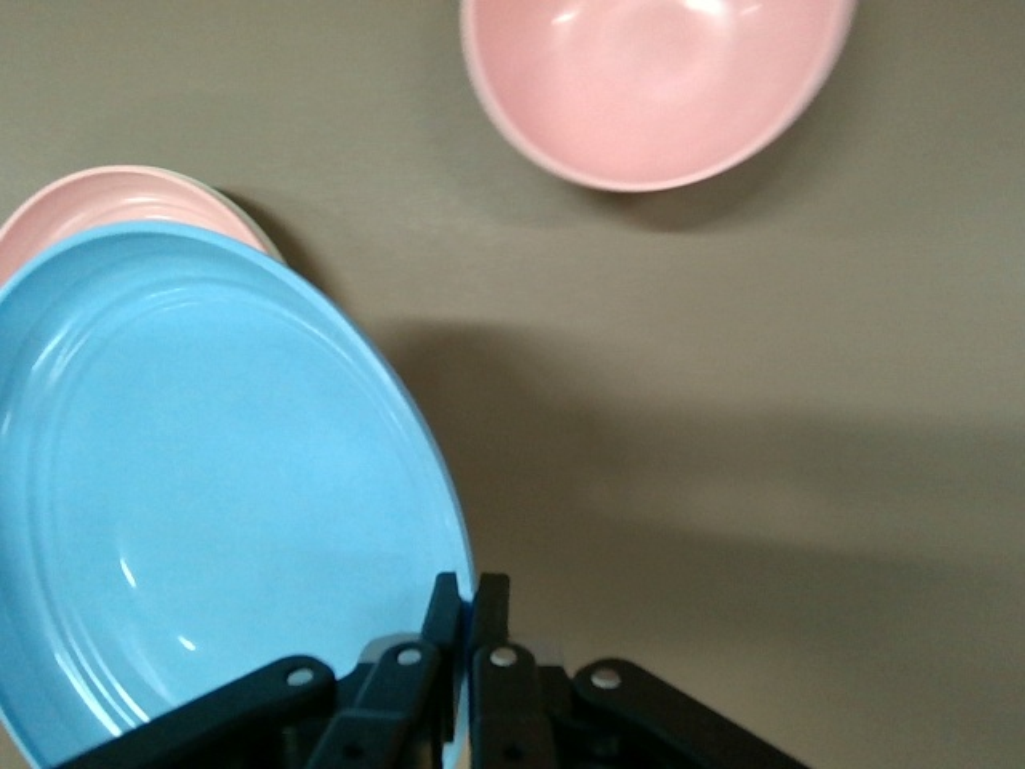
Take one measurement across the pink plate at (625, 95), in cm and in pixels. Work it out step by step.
True size ~ 11.7 cm
Opposite edges: (479, 96), (812, 96)
Apparent size = 812 - 479 = 333 px
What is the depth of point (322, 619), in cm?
18.1
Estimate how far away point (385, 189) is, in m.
0.303
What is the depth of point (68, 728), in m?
0.192
